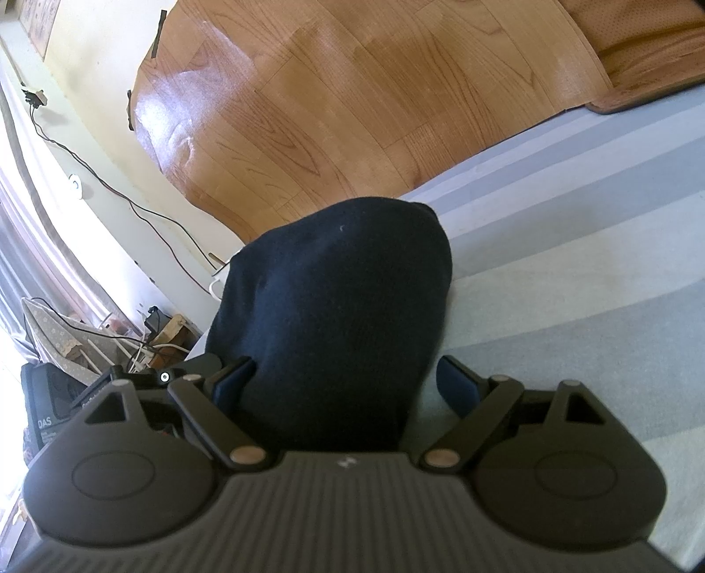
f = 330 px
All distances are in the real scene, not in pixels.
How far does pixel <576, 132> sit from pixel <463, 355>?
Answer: 28.1cm.
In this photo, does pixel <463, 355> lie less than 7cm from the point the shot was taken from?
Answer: No.
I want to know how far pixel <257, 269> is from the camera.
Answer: 18.4cm.
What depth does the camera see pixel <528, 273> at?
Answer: 17.0cm.
